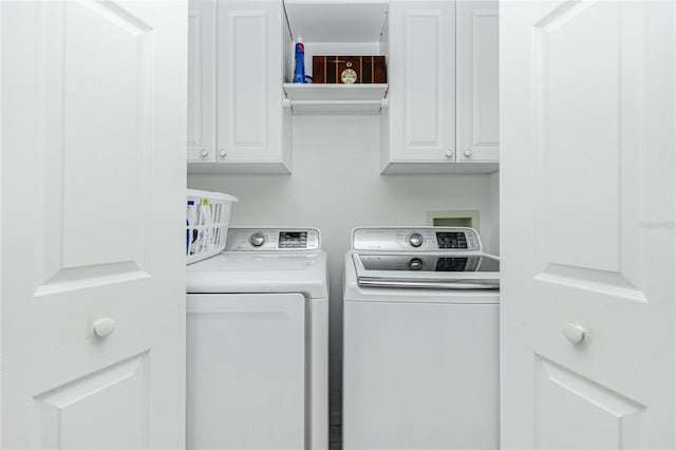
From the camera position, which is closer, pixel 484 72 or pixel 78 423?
pixel 78 423

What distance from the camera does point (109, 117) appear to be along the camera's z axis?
741mm

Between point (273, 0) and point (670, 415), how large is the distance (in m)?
1.91

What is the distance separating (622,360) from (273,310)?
78 cm

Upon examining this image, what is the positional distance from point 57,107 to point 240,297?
23.9 inches

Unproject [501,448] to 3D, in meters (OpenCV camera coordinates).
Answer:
(0.44, 0.61, 1.03)

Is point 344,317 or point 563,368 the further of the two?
point 344,317

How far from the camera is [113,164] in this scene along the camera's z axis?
753mm

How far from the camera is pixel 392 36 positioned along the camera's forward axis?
1.76 m

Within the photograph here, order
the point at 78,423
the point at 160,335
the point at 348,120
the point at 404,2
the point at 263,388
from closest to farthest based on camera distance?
the point at 78,423, the point at 160,335, the point at 263,388, the point at 404,2, the point at 348,120

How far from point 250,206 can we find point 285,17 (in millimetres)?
985

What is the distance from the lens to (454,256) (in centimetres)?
180

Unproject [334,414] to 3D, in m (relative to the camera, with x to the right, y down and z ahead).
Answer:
(-0.02, 1.00, 1.99)

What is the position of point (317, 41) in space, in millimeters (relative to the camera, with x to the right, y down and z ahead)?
(-116, -1031, 2121)

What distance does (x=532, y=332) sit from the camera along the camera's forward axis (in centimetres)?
85

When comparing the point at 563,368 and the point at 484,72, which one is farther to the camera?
the point at 484,72

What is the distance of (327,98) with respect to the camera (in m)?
1.87

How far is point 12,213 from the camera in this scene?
59 centimetres

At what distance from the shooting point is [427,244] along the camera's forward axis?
197cm

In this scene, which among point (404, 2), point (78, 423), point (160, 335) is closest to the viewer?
point (78, 423)

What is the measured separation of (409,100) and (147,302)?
4.63 ft

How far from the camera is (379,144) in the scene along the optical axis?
2117 millimetres

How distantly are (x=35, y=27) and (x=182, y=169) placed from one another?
1.30 ft
